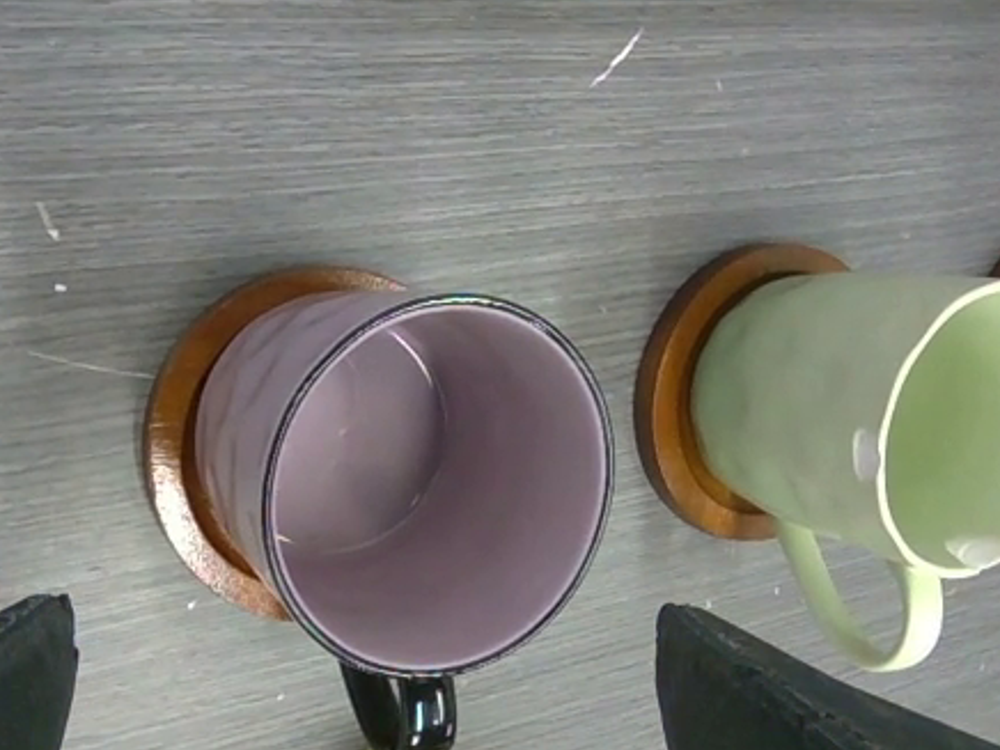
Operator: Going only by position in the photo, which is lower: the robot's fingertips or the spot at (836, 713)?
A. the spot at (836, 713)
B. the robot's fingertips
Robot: A
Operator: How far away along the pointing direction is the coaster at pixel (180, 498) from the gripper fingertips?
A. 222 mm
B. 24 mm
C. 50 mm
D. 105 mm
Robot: D
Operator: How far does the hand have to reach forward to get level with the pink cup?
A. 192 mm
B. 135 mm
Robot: B
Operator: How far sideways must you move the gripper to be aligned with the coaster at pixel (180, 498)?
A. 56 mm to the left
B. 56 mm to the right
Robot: A
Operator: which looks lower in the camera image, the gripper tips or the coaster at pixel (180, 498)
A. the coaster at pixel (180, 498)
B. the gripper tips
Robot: B
